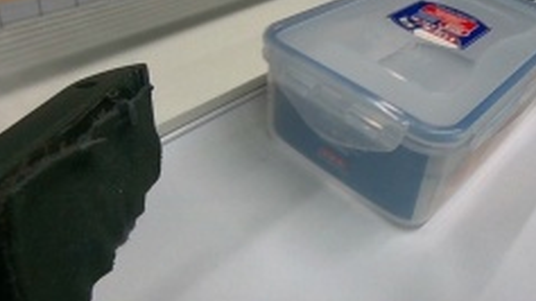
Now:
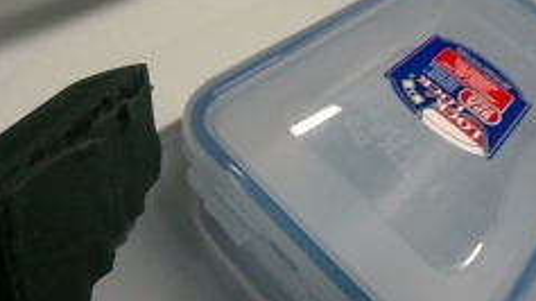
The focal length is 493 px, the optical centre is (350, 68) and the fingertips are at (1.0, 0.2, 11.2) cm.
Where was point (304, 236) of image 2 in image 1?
[345, 78]
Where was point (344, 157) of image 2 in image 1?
[366, 49]
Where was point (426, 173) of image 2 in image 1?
[420, 55]
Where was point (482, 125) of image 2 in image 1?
[456, 36]
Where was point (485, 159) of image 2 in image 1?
[459, 50]
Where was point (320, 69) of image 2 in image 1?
[343, 15]
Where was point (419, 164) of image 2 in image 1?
[415, 51]
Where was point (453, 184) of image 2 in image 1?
[439, 59]
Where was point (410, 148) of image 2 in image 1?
[408, 45]
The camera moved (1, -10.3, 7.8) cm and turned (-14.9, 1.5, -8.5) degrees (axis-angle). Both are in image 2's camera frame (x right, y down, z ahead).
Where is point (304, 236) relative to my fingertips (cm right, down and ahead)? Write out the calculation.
Match in image 1: (345, 78)
Lens distortion: small
With the camera's turn undone = (345, 78) rotated by (14.9, -1.5, 8.5) degrees = (340, -54)
Disparity in y = -54 - 236 = -290 px
Pixels from centre = -54 - 68 = -122 px
Depth = (focal length * move down - pixels from centre * move ahead) / disparity = (493 * (-10.3) - (-122) * 7.8) / (-290) = (-5077.9 - (-951.6)) / (-290) = -4126.3 / (-290) = 14.2 cm
Right of the camera = (x - centre x) * depth / focal length = (304 - 350) * 14.2 / 493 = -1.3 cm
Down from the camera = (y - centre y) * depth / focal length = (236 - 68) * 14.2 / 493 = 4.8 cm
From the fingertips = (right, down, depth) - fingertips = (-1.3, 4.8, 14.2) - (1.0, 0.2, 11.2) = (-2.3, 4.6, 3.0) cm
Would closing now pinch that exact spot? no
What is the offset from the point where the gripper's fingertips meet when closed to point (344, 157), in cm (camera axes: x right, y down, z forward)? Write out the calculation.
Match in image 1: (366, 49)
Lens distortion: small
With the camera's turn undone = (366, 49) rotated by (14.9, -1.5, 8.5) degrees = (366, -81)
Disparity in y = -81 - 157 = -238 px
Pixels from centre = -81 - 68 = -149 px
Depth = (focal length * move down - pixels from centre * move ahead) / disparity = (493 * (-10.3) - (-149) * 7.8) / (-238) = (-5077.9 - (-1162.2)) / (-238) = -3915.7 / (-238) = 16.5 cm
Right of the camera = (x - centre x) * depth / focal length = (344 - 350) * 16.5 / 493 = -0.2 cm
Down from the camera = (y - centre y) * depth / focal length = (157 - 68) * 16.5 / 493 = 3.0 cm
From the fingertips = (right, down, depth) - fingertips = (-0.2, 3.0, 16.5) - (1.0, 0.2, 11.2) = (-1.2, 2.8, 5.3) cm
Would closing now pinch that exact spot? no
